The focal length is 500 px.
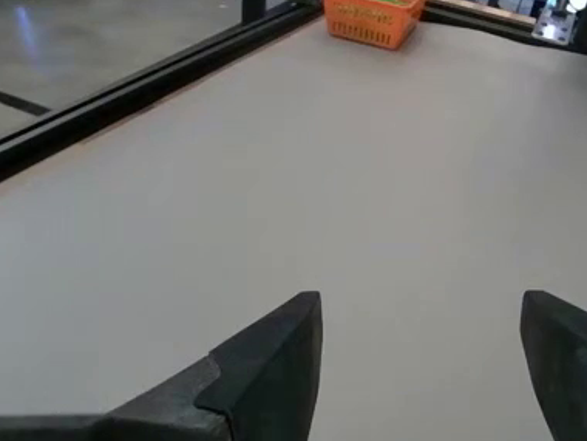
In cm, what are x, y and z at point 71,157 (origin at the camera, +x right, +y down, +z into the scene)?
(-16.0, -4.6, 39.8)

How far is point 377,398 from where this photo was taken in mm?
245

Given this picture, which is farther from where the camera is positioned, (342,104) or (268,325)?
(342,104)

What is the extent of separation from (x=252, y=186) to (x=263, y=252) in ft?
0.236

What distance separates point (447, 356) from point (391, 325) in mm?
36

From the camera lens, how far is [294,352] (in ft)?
0.271

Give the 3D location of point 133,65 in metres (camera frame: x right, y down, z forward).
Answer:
(-0.731, -0.722, 2.497)

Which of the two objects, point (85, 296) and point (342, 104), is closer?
point (85, 296)

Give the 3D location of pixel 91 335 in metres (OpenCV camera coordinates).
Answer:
(-0.101, 0.059, 0.274)

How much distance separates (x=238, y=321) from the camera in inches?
11.14

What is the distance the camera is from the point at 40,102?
7.143ft

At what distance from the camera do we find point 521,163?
42.3 centimetres

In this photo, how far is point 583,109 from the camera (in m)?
0.520

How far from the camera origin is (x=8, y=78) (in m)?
2.327

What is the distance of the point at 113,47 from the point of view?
2.659 metres

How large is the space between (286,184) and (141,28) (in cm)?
280.1

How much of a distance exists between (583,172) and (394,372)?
28.9 centimetres

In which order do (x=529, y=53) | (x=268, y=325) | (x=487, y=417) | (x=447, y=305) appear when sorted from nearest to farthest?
(x=268, y=325) < (x=487, y=417) < (x=447, y=305) < (x=529, y=53)

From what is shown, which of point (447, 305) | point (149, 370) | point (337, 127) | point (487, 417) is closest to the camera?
point (487, 417)

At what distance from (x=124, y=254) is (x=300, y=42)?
391 millimetres

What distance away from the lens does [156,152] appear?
409 millimetres

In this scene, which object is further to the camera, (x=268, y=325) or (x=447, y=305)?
(x=447, y=305)

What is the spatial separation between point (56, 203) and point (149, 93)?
0.157 m
